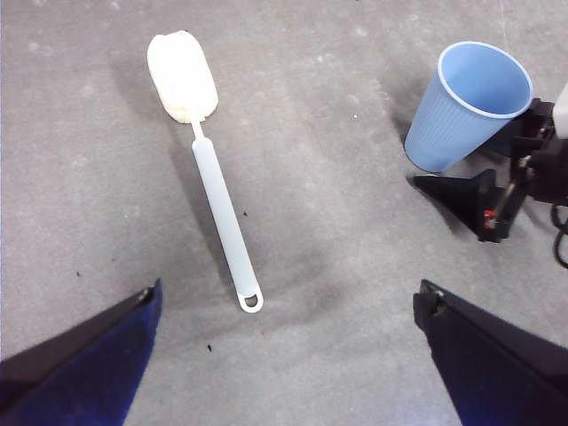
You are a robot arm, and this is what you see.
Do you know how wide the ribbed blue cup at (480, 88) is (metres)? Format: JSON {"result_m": 0.071}
